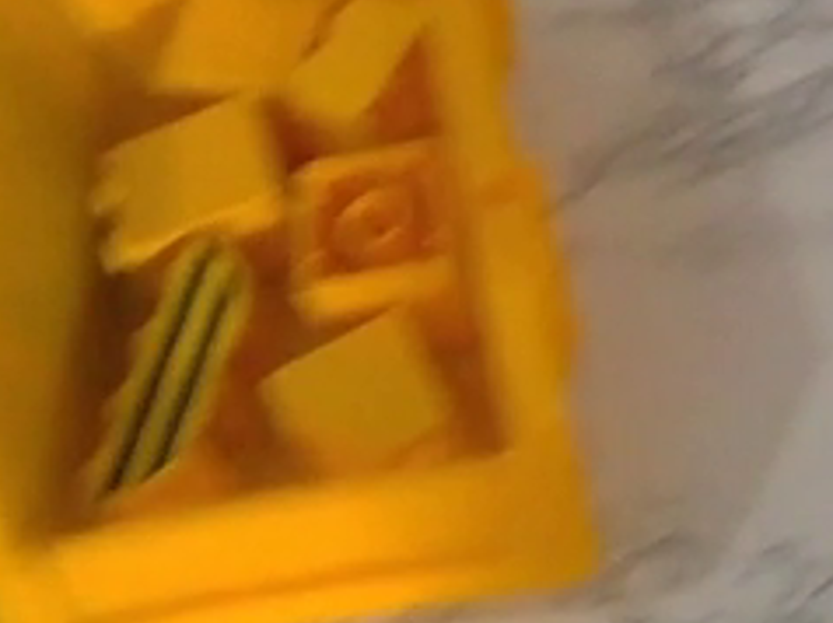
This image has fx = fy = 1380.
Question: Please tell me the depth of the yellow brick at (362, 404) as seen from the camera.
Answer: 28.4cm.

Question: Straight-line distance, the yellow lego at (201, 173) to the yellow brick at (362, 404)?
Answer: 7.4cm.

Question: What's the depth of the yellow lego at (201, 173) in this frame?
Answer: 32.1cm.

